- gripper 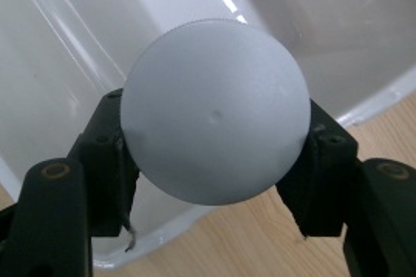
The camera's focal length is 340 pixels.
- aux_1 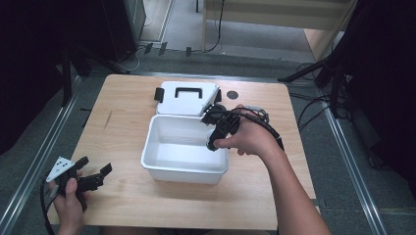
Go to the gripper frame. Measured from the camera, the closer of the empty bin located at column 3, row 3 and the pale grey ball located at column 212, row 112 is the pale grey ball.
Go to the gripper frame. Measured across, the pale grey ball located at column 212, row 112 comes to 0.04 m.
